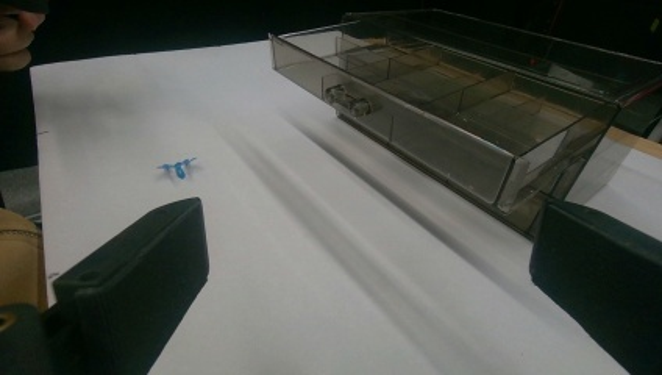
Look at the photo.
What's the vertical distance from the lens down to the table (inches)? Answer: 6.7 inches
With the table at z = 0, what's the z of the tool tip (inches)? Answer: 3.9 inches
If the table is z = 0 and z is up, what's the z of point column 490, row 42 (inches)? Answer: 3.6 inches
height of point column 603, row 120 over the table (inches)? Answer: 3.7 inches
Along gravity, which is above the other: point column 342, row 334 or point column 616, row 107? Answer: Point column 616, row 107
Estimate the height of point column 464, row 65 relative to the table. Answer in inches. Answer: 3.7 inches
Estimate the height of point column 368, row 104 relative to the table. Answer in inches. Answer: 3.4 inches
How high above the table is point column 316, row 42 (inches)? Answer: 3.4 inches
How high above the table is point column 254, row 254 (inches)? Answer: 0.0 inches
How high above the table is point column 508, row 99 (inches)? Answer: 3.3 inches
